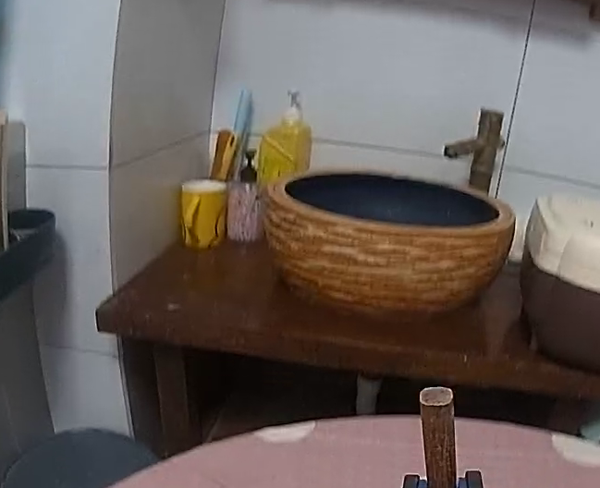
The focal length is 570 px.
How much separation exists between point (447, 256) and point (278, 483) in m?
0.383

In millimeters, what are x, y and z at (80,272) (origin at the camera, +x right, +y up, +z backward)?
(-347, -31, -847)

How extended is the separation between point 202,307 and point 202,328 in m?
0.047

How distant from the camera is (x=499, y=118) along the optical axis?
3.173ft

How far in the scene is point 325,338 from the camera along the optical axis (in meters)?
0.722

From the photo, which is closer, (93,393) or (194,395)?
(194,395)

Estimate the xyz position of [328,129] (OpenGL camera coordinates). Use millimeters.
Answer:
(50, 226, -1113)

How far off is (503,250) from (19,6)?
0.826 m

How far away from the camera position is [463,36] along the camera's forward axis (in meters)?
1.011

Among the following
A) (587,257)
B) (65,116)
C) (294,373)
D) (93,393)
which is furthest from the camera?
(294,373)

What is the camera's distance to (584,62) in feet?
3.187

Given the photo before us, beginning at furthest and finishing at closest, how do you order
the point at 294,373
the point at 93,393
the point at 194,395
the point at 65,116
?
1. the point at 294,373
2. the point at 93,393
3. the point at 194,395
4. the point at 65,116

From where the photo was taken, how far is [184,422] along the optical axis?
84.0 centimetres

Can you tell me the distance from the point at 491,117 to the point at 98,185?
666 millimetres

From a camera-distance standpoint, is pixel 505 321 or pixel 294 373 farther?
pixel 294 373

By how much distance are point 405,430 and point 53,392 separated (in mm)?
688

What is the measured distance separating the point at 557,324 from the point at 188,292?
52.8cm

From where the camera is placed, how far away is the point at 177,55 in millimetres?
928

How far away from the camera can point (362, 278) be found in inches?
28.96

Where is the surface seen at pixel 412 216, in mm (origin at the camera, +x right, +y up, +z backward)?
(197, 49, -992)

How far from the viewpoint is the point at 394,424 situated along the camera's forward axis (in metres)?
0.547

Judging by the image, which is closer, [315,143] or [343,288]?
[343,288]

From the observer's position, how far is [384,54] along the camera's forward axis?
41.40 inches
